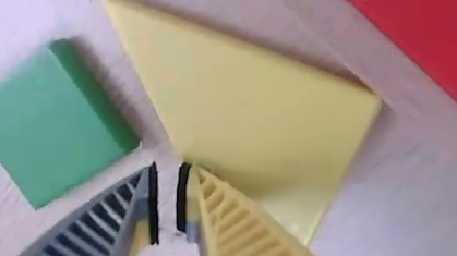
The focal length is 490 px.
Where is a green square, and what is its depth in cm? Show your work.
Location: (48, 120)
Opposite edges: (12, 70), (89, 178)
Size in pixels = √((89 − 12)² + (178 − 70)²) = 133 px
Real size ≈ 3.4 cm
Depth = focal length × real size / size in pixels = 490 × 3.4 / 133 = 12.5 cm
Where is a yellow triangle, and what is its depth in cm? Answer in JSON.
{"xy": [249, 116], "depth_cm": 12.2}
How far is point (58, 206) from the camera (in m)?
0.147
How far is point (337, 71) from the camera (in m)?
0.117
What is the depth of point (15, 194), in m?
0.149
